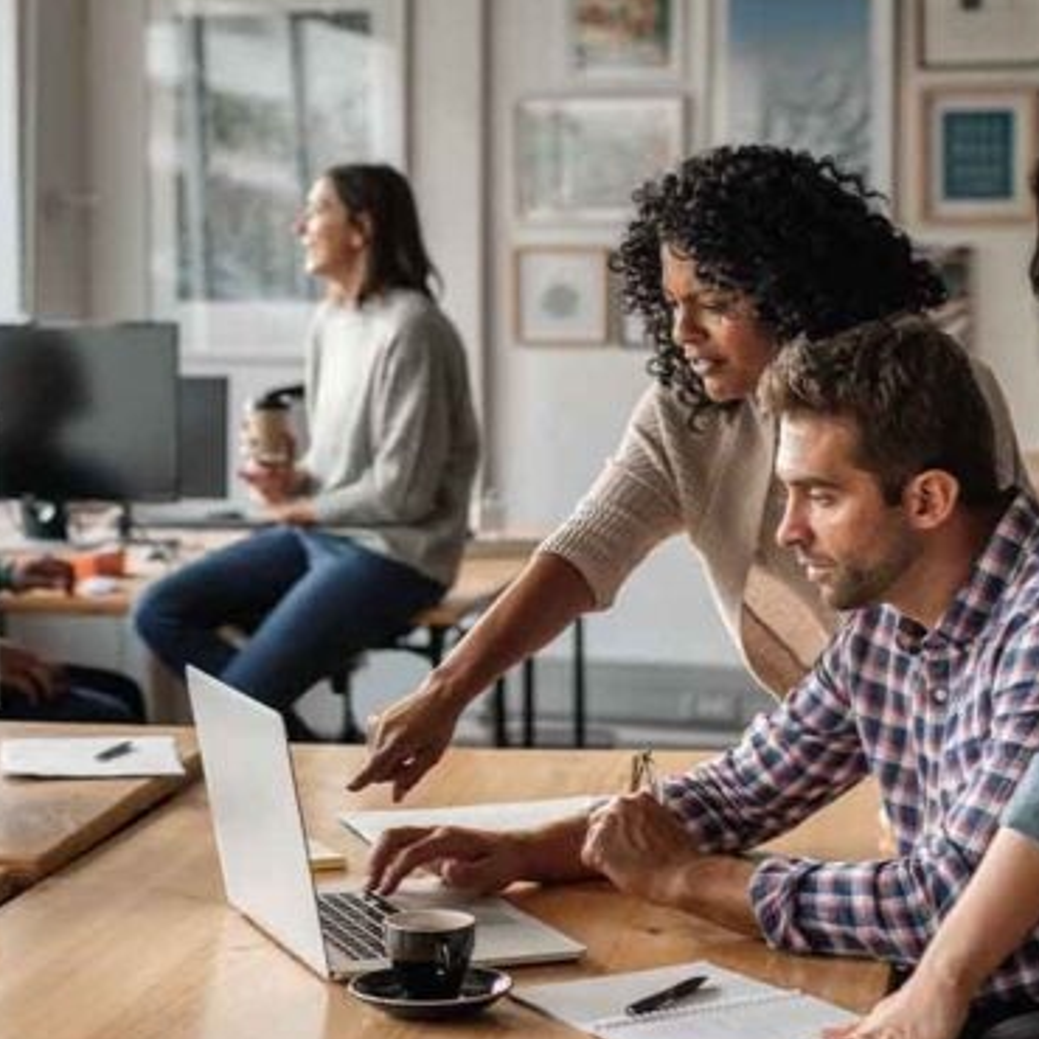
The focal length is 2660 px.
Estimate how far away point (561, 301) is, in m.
7.348
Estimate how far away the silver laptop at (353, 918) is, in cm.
222.5
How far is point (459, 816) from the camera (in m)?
2.727
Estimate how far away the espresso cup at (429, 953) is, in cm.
200.4
